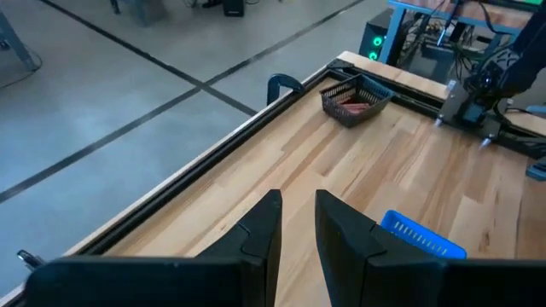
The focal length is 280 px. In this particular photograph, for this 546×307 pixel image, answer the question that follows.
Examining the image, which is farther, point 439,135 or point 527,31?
point 439,135

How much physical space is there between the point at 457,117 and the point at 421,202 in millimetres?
281

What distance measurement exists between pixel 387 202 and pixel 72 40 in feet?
11.611

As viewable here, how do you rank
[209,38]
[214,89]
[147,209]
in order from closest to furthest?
[147,209] < [214,89] < [209,38]

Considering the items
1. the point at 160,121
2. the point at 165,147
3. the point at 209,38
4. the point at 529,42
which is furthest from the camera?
the point at 209,38

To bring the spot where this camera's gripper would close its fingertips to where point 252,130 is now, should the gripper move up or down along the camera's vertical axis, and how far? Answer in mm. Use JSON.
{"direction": "up", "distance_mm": 74}

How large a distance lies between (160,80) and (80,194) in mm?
1243

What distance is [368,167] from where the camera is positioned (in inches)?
21.97

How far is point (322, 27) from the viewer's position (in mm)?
3435

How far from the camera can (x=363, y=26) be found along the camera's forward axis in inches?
139.59

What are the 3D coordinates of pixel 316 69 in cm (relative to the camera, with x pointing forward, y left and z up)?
(267.5, -40.0, 83.7)

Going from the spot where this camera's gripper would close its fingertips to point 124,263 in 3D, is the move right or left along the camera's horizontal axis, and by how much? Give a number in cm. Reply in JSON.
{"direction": "left", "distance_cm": 2.9}

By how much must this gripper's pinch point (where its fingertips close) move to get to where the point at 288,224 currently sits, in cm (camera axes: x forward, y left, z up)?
(35.0, -1.3, -9.5)

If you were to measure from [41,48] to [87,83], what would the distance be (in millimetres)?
909

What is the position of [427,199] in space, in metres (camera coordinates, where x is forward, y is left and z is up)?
(0.508, -0.283, -0.080)

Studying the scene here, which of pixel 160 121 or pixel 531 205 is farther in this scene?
pixel 160 121

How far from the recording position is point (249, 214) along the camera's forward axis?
0.081m

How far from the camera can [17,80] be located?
2.284 m

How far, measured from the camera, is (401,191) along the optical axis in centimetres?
51.7

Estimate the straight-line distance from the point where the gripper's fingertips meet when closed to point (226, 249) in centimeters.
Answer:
5.3

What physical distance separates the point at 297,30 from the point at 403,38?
165.1 cm

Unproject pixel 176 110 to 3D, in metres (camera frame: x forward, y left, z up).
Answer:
(2.112, 0.754, 0.348)

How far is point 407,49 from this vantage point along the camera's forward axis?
2507mm

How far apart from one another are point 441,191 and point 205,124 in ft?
5.649

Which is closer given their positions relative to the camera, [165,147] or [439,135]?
[439,135]

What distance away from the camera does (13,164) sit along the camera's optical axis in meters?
1.663

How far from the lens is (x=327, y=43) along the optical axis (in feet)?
10.283
